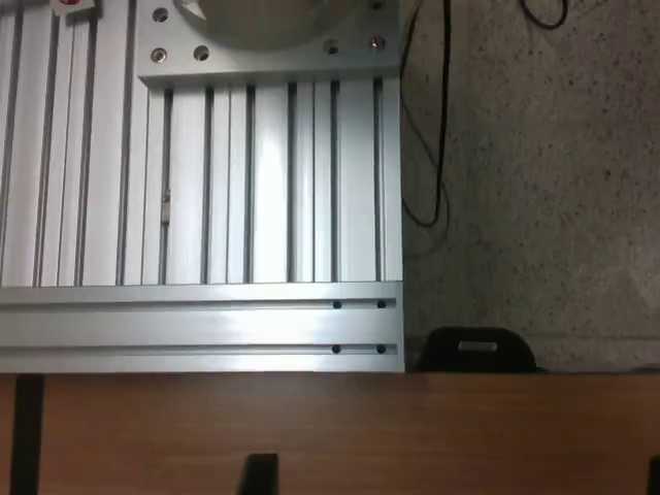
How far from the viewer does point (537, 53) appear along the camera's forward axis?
1240 mm

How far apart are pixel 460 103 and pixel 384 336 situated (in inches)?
36.55

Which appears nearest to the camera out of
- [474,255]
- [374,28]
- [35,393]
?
[374,28]

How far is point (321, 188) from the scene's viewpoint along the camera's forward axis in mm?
434

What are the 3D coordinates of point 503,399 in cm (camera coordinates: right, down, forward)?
(12.4, 10.7, 45.1)

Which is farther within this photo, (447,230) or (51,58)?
(447,230)

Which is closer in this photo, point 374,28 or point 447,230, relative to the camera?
point 374,28

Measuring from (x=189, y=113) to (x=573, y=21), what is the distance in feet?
3.417

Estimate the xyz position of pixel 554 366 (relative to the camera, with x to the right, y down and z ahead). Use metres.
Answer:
(0.410, 0.214, 1.158)

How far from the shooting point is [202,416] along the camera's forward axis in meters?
0.474

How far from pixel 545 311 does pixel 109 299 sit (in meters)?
0.923

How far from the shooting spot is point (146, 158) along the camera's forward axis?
0.448 meters

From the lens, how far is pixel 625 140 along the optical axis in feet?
3.940

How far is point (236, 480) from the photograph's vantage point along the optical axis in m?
0.464

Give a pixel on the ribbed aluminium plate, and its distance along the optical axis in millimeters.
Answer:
(205, 187), 440 millimeters

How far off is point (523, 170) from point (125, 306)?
94.9 centimetres

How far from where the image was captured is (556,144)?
1.211 metres

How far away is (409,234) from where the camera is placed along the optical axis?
3.986 feet

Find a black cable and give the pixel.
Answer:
(442, 139)
